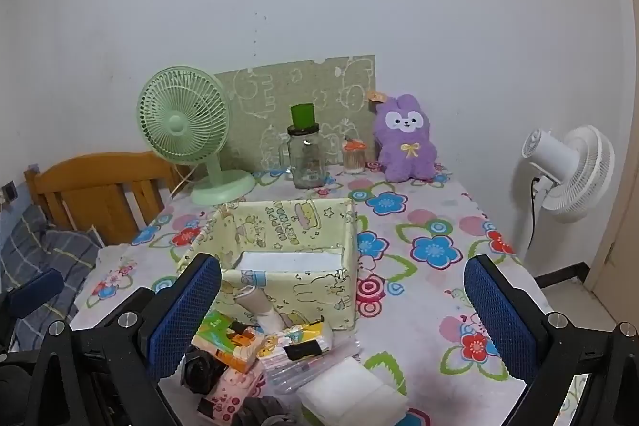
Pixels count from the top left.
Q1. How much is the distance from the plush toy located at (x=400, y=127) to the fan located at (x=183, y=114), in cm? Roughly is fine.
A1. 47 centimetres

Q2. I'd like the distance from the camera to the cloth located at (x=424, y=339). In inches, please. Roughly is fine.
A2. 11 inches

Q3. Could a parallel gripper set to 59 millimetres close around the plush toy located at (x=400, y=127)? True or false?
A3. false

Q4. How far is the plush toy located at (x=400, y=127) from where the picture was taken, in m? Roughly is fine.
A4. 0.65 metres

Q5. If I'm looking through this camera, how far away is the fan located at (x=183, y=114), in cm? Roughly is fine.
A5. 50 centimetres

